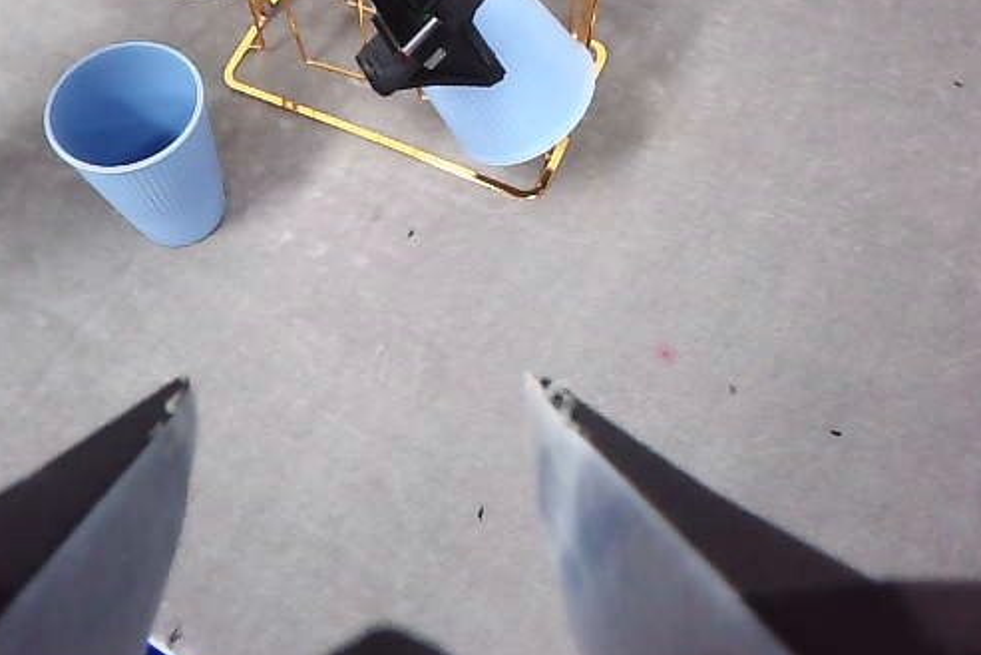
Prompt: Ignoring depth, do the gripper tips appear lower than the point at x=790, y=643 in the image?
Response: No.

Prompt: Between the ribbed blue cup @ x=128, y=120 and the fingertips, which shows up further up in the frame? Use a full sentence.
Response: The ribbed blue cup @ x=128, y=120 is further up in the frame.

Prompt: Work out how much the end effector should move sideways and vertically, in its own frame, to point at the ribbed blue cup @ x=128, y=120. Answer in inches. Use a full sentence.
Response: In the gripper's own frame, pointing the fingers straight at the ribbed blue cup @ x=128, y=120 calls for a shift of 5.7 in to the left and 2.3 in down.

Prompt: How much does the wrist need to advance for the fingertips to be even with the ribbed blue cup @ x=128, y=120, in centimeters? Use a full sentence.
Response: Along where the gripper points, the separation between its tips and the ribbed blue cup @ x=128, y=120 is 40.4 cm.

